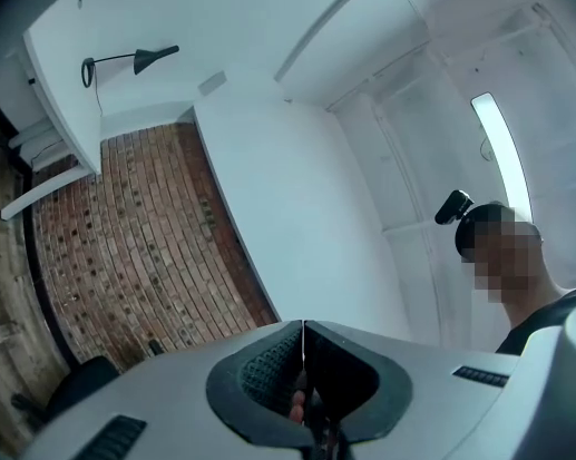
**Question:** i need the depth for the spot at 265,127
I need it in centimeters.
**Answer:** 121.6 centimeters

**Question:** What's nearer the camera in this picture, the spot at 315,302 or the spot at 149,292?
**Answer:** The spot at 149,292

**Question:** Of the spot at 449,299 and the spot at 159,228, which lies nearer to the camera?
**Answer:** The spot at 159,228

